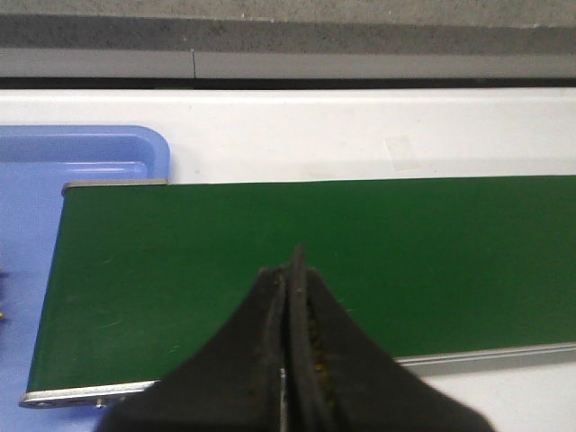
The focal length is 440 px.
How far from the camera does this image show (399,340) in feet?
1.02

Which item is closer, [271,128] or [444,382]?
[444,382]

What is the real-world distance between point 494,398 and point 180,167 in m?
0.35

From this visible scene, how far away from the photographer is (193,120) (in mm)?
484

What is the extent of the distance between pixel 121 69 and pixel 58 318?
0.29 metres

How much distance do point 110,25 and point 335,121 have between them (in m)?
0.25

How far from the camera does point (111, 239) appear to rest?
0.32 m

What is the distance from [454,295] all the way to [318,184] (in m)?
0.14

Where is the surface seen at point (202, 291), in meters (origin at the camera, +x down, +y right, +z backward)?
(0.067, -0.061, -0.312)

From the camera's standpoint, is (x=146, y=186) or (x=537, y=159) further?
(x=537, y=159)

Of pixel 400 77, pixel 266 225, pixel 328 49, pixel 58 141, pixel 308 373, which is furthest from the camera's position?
pixel 400 77

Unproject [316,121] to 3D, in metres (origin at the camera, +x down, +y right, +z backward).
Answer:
(-0.085, 0.031, -0.504)

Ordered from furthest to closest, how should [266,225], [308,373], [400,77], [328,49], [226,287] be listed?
[400,77], [328,49], [266,225], [226,287], [308,373]

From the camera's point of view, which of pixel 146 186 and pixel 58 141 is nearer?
pixel 146 186

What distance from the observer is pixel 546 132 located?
1.744 ft

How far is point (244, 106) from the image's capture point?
504 millimetres

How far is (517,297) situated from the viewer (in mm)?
339

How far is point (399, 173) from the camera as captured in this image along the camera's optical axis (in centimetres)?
47.5

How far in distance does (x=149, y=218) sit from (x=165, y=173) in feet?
0.25

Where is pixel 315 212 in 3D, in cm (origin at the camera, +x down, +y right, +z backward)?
(1.4, 2.2, -35.9)

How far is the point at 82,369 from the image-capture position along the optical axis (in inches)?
10.80

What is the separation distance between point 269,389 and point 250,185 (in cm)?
30.4

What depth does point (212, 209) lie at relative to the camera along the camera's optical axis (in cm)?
34.9
